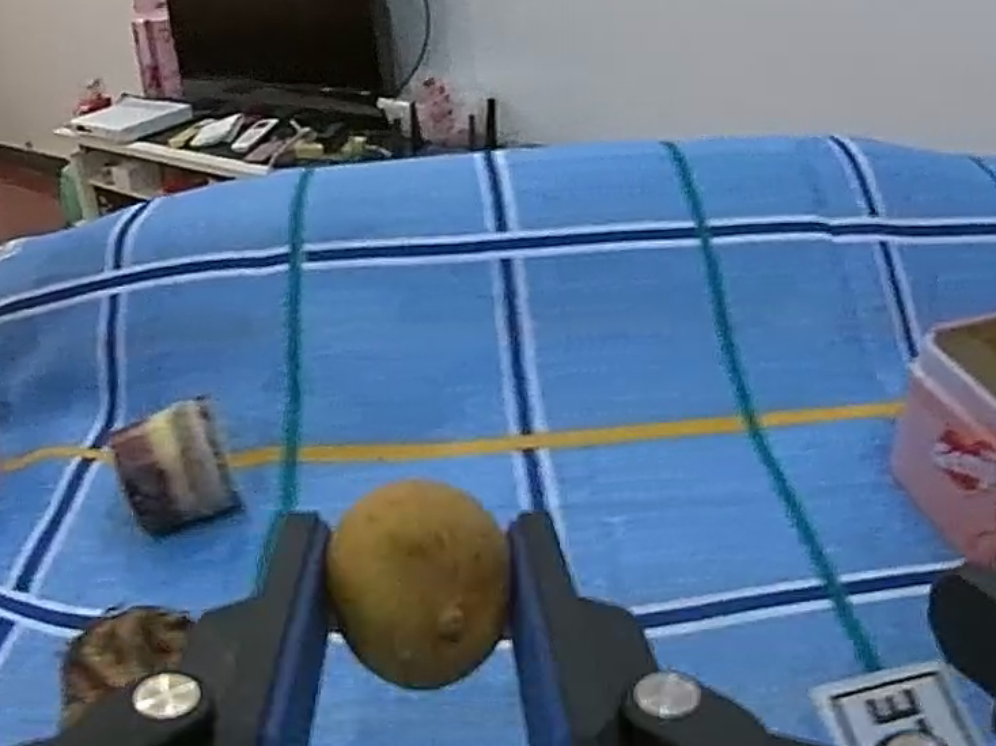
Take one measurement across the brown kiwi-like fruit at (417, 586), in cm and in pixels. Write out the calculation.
Actual span: about 2.8 cm
Edges: (417, 480), (417, 688)
Apparent span = 688 - 480 = 208 px
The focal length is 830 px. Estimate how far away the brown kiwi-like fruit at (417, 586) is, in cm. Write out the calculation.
Depth = focal length * actual span / apparent span = 830 * 2.8 / 208 = 11.2 cm
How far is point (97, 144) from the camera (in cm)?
212.3
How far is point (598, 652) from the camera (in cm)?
8.6
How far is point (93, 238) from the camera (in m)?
0.337
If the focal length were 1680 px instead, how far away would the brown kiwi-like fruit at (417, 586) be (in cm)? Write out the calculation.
Depth = focal length * actual span / apparent span = 1680 * 2.8 / 208 = 22.6 cm
